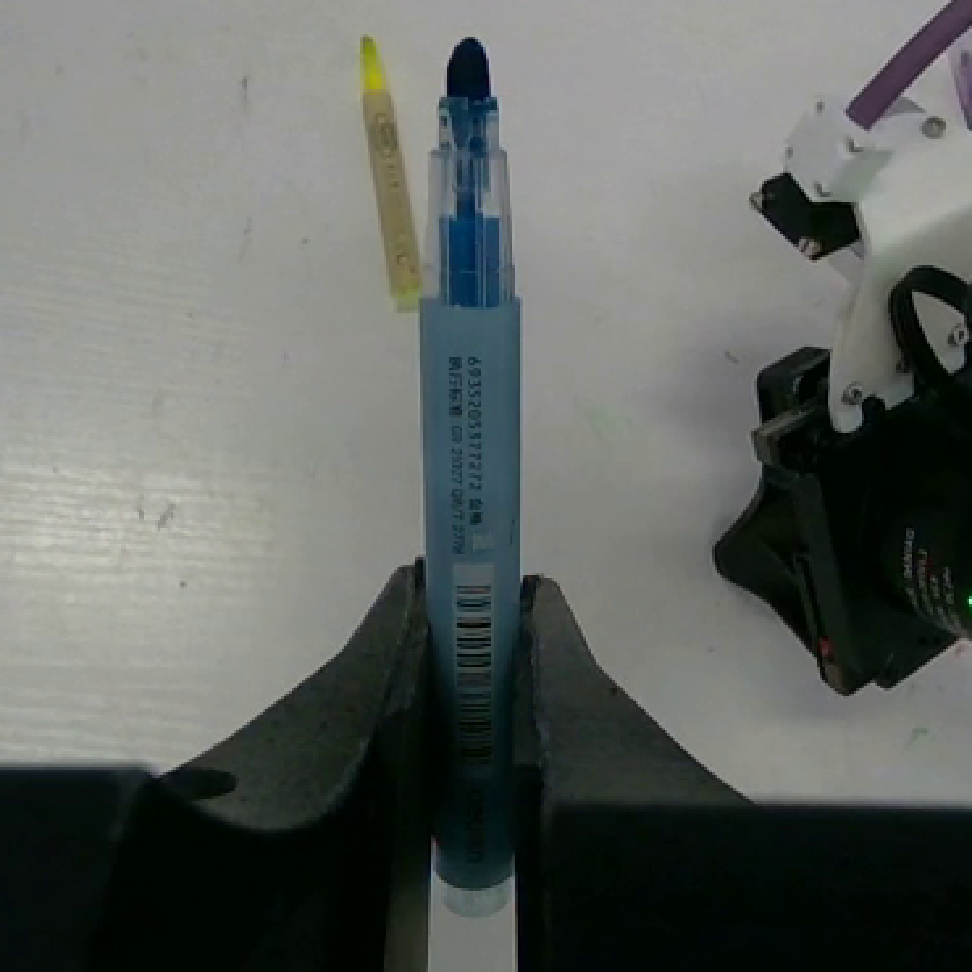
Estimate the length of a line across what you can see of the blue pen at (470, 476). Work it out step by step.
Real size ≈ 1.0 cm
Edges: (424, 476), (518, 476)
Size in the image = 518 - 424 = 94 px
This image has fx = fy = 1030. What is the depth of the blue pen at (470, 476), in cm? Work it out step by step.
Depth = focal length * real size / size in the image = 1030 * 1.0 / 94 = 11.0 cm
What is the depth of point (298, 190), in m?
0.37
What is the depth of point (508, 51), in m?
0.41
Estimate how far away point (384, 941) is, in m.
0.08
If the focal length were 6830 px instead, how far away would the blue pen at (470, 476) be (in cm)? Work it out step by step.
Depth = focal length * real size / size in the image = 6830 * 1.0 / 94 = 72.7 cm
